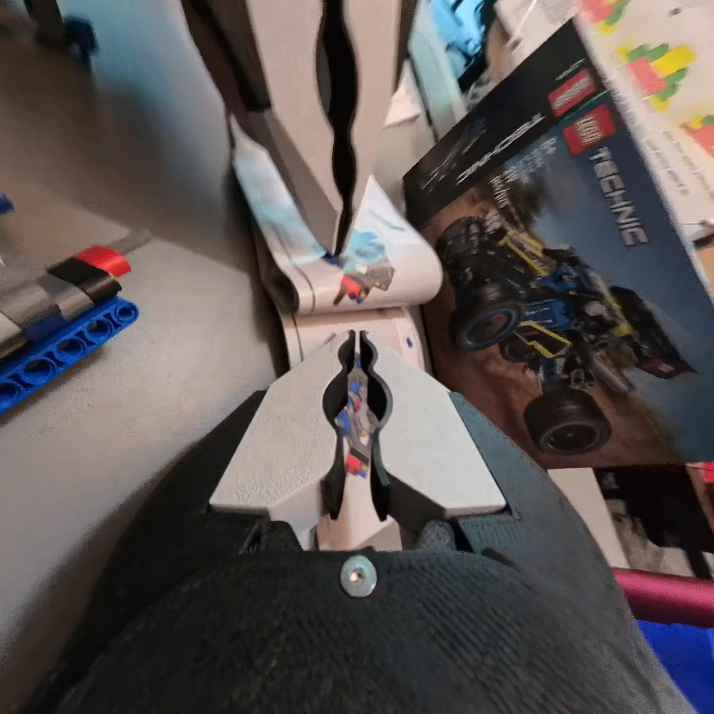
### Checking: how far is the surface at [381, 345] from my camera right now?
About 4.7 inches

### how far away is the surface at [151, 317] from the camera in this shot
About 4.6 inches

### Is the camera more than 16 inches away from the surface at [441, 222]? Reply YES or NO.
NO

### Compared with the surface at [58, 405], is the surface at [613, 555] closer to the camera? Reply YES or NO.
NO

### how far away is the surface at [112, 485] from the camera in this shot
About 3.8 inches

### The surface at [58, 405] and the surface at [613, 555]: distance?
About 21.2 inches

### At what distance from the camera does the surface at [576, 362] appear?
About 6.4 inches

